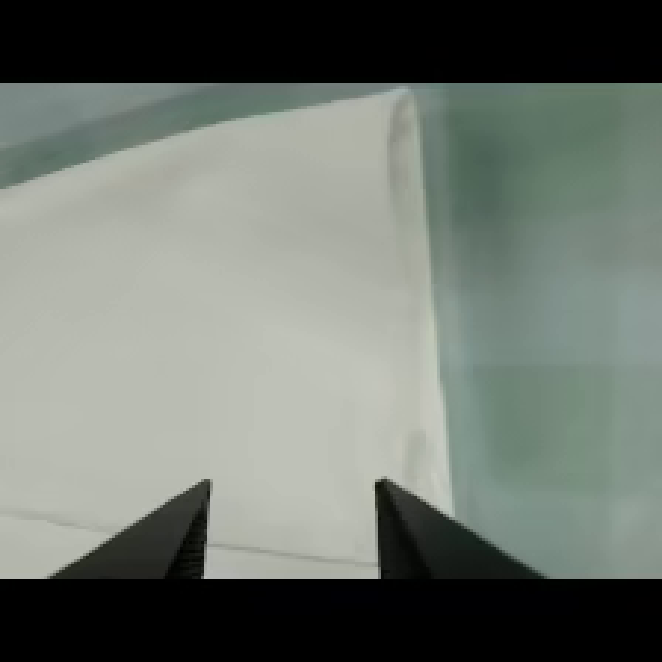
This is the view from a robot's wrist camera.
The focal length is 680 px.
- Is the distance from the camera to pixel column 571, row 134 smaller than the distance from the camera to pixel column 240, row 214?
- yes
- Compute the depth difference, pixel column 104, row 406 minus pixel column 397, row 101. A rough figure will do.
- 0.10 m
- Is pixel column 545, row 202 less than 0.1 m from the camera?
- no
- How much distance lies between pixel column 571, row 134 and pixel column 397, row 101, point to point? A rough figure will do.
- 0.04 m
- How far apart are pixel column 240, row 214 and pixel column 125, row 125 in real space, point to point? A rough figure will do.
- 0.05 m
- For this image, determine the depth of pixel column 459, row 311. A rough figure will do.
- 0.19 m
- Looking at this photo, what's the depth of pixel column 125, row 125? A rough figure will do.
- 0.22 m
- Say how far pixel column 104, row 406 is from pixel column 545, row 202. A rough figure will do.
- 0.19 m
